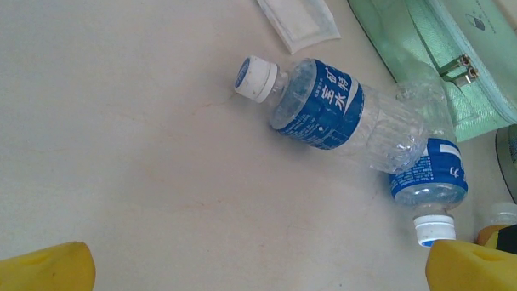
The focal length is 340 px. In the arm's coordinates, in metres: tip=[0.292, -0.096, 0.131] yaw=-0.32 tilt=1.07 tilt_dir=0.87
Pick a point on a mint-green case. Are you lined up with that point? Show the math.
Mint-green case: pixel (457, 32)
Spot straight below the gripper: (139, 287)
Error right in the picture ≈ 0.269 m
Error up in the picture ≈ 0.249 m
Picture right, in the arm's axes = (cos(yaw), sin(yaw)) = (cos(-0.32), sin(-0.32)) = (0.949, -0.315)
Picture up, in the arm's axes = (-sin(yaw), cos(yaw)) = (0.315, 0.949)
Move = error right · picture right + error up · picture up = 0.269 · (0.949, -0.315) + 0.249 · (0.315, 0.949) = (0.334, 0.152) m
Target = tip + move = (0.292, -0.096) + (0.334, 0.152) = (0.626, 0.056) m
Distance to move = √(0.334² + 0.152²) = 0.367 m
Lined up (within 0.02 m)? 0.367 ≥ 0.02, so no
